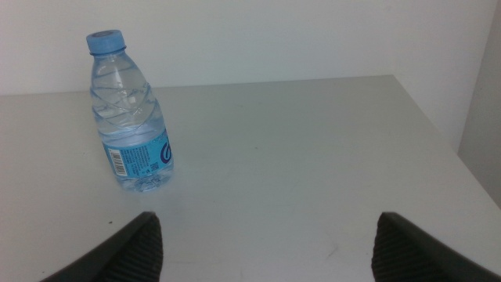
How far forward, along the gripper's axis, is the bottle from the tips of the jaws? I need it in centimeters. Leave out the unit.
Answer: 22.6
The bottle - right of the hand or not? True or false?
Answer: False
